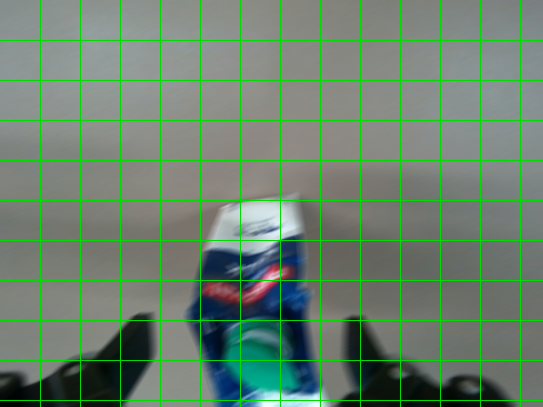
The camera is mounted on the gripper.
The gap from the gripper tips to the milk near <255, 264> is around 0.05 m.
